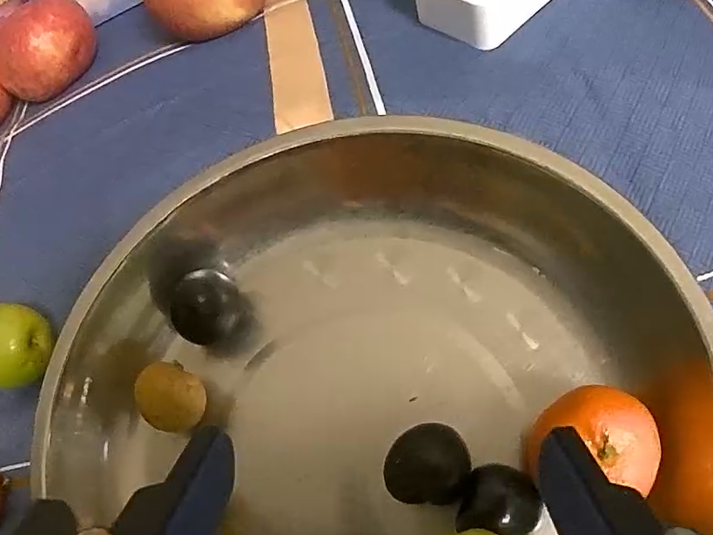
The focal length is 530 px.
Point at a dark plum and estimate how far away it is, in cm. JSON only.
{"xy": [426, 462], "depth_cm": 14.6}
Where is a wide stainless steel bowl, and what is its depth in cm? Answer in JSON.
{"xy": [420, 269], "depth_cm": 19.0}
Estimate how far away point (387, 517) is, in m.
0.162
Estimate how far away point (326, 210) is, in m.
0.197
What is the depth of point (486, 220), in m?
0.184
